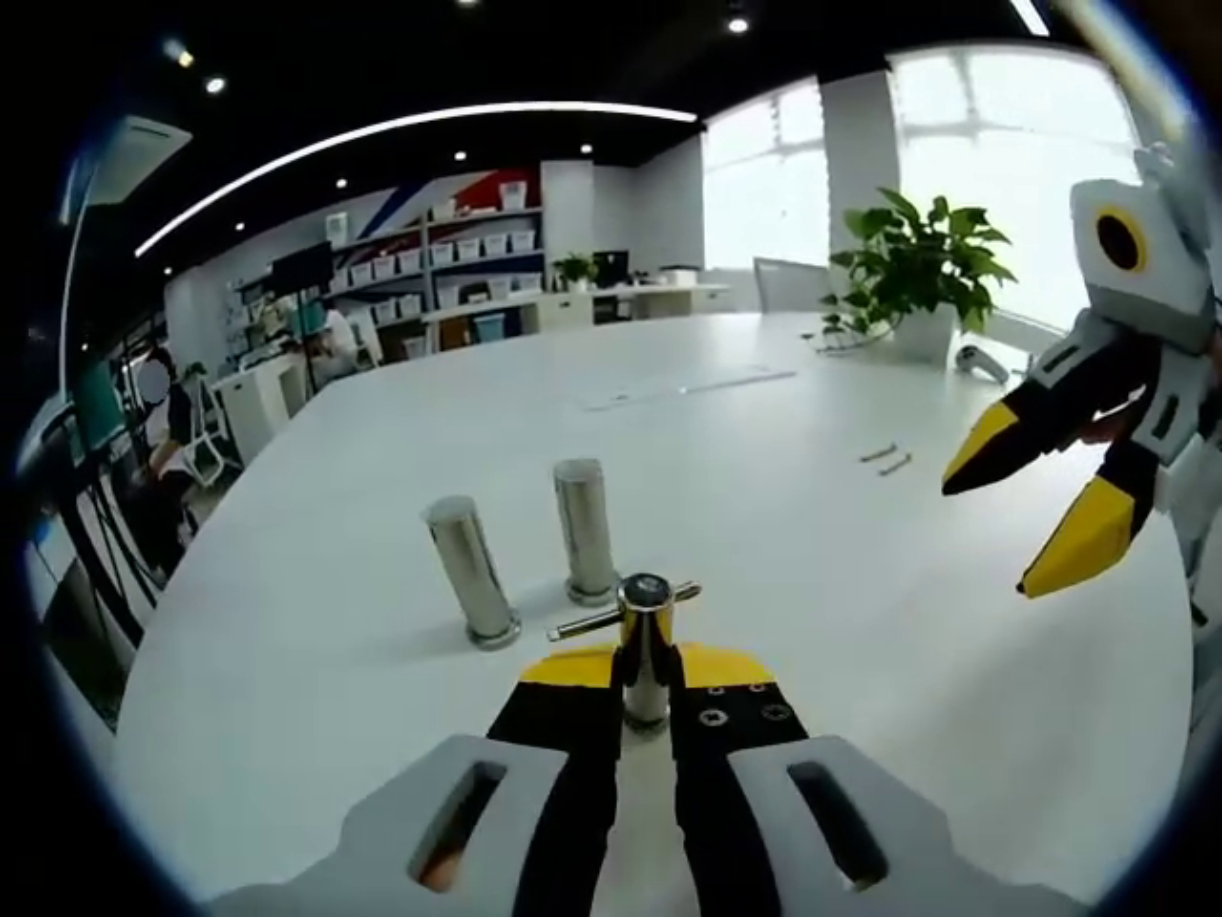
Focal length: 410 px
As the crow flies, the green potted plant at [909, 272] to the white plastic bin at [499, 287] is 478 centimeters.
